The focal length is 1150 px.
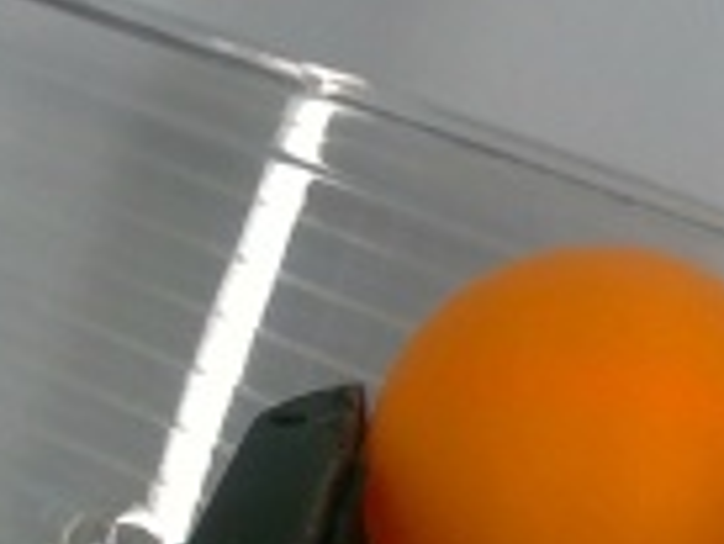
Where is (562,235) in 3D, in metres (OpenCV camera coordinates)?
(0.034, -0.006, 0.193)

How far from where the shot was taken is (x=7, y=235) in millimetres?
218

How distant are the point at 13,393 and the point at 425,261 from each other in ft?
0.26

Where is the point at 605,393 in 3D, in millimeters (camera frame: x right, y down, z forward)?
(16, 8, 75)

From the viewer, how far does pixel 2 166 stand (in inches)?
8.62

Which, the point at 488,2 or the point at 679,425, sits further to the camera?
the point at 488,2

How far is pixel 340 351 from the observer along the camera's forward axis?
200mm

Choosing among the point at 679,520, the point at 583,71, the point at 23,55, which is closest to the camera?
the point at 679,520

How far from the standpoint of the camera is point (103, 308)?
0.21 metres

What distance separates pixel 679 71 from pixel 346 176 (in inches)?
2.32

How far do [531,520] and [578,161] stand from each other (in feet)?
0.42

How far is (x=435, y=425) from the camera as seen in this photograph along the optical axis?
0.08 metres

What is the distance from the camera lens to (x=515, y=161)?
19.6cm

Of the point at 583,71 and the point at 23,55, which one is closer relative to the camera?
the point at 583,71

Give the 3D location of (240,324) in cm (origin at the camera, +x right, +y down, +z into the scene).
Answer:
(-2.1, 1.0, 20.5)

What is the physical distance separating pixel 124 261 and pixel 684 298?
144mm

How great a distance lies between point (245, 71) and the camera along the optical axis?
21.0 cm

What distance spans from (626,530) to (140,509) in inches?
5.90

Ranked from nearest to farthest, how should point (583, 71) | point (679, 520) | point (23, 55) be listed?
point (679, 520), point (583, 71), point (23, 55)

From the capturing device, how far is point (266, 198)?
206mm

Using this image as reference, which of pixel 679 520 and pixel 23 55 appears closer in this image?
pixel 679 520

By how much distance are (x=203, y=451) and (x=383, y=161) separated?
6.0cm

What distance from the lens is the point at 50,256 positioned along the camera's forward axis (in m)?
0.21
